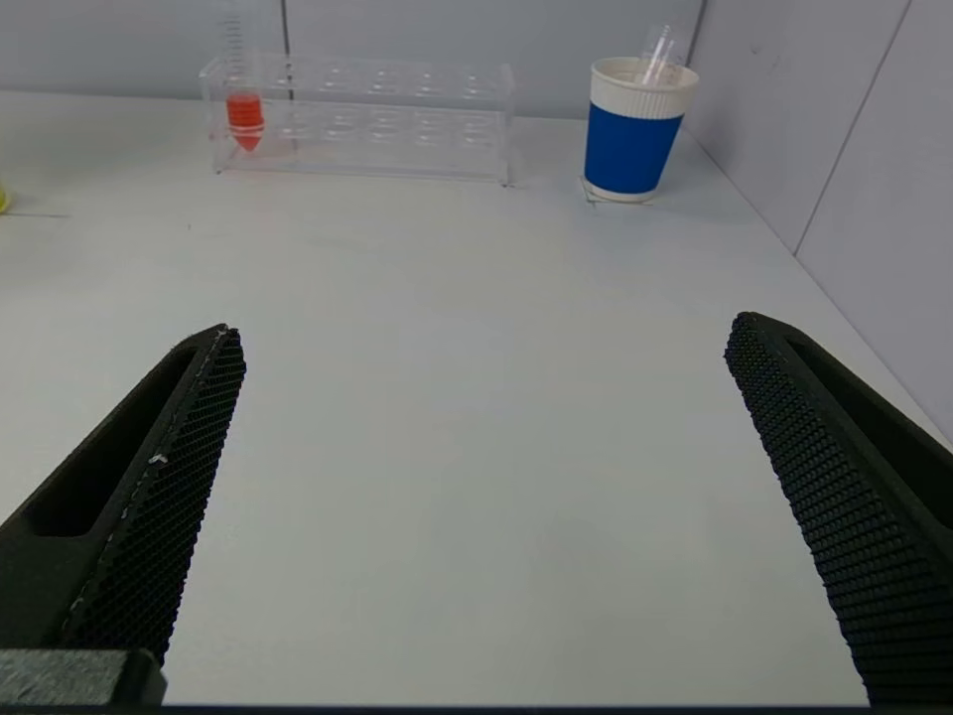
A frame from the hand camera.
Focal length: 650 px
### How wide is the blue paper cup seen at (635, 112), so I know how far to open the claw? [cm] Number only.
6.3

